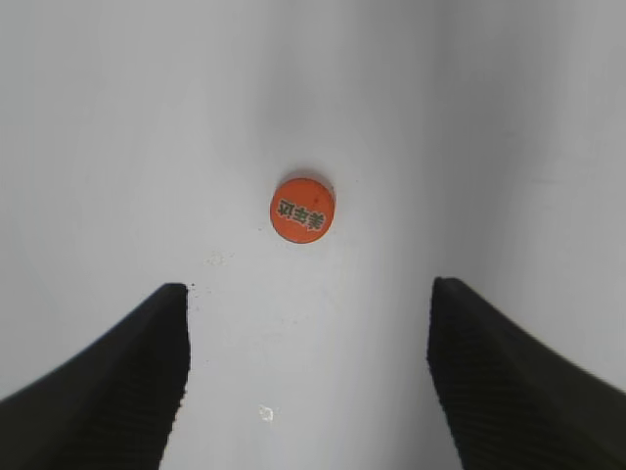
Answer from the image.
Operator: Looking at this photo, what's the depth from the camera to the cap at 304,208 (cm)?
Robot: 20.8cm.
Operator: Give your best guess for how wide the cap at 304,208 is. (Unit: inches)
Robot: 1.1in.
